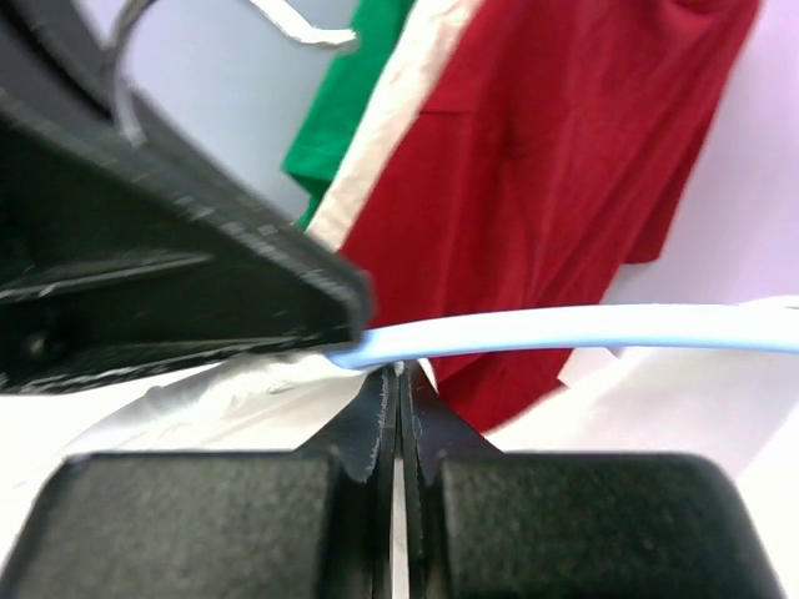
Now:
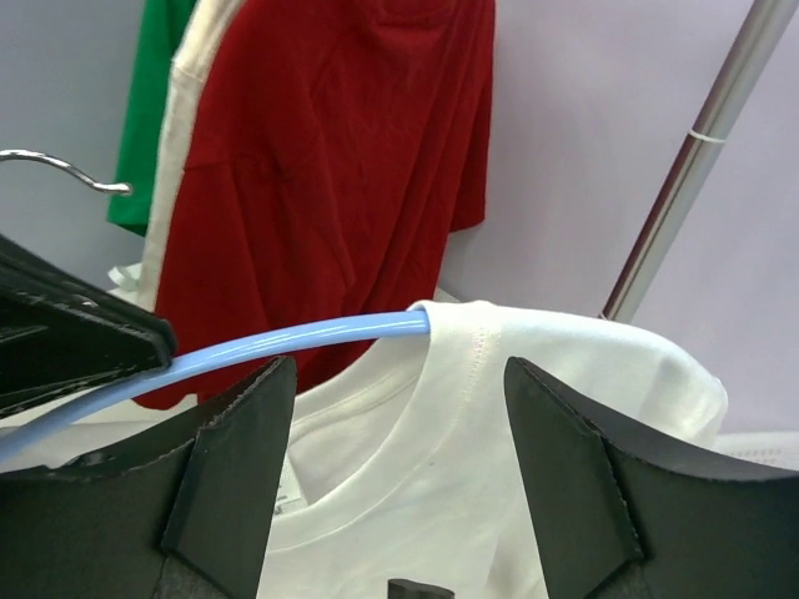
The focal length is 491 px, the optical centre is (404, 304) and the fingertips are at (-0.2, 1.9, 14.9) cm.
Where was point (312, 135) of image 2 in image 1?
[565, 106]
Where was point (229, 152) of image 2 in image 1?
[475, 103]
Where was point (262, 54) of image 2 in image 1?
out of view
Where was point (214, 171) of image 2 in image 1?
[452, 122]
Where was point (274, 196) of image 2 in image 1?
[490, 173]
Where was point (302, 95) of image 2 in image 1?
[571, 53]
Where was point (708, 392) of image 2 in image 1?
out of view
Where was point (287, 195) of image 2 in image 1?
[508, 175]
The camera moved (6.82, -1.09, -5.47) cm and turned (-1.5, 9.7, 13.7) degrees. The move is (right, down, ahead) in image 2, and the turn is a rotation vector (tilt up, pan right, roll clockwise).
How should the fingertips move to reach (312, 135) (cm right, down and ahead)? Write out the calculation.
In image 1: (565, 106)
Lens distortion: small
With the camera's turn undone = (565, 106) rotated by (1.5, -9.7, -13.7) degrees = (428, 75)
Parallax in x = 428 - 312 = 116 px
Pixels from centre = 428 - 404 = 24 px
Depth = (focal length * move right - pixels from centre * move ahead) / parallax = (491 * 6.82 - 24 * (-5.47)) / 116 = (3348.62 - (-131.28)) / 116 = 3479.9 / 116 = 30.0 cm
Right of the camera = (x - centre x) * depth / focal length = (312 - 404) * 30.0 / 491 = -5.6 cm
Down from the camera = (y - centre y) * depth / focal length = (135 - 304) * 30.0 / 491 = -10.3 cm
From the fingertips = (right, down, depth) - fingertips = (-5.6, -10.3, 30.0) - (-0.2, 1.9, 14.9) = (-5.4, -12.2, 15.1) cm
Between the fingers? no
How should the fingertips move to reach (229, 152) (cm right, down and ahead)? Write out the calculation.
In image 1: (475, 103)
Lens distortion: small
With the camera's turn undone = (475, 103) rotated by (1.5, -9.7, -13.7) degrees = (341, 87)
Parallax in x = 341 - 229 = 112 px
Pixels from centre = 341 - 404 = -63 px
Depth = (focal length * move right - pixels from centre * move ahead) / parallax = (491 * 6.82 - (-63) * (-5.47)) / 112 = (3348.62 - 344.61) / 112 = 3004.01 / 112 = 26.8 cm
Right of the camera: about -9.7 cm
Down from the camera: about -8.4 cm
From the fingertips = (right, down, depth) - fingertips = (-9.7, -8.4, 26.8) - (-0.2, 1.9, 14.9) = (-9.5, -10.3, 11.9) cm
Between the fingers? no
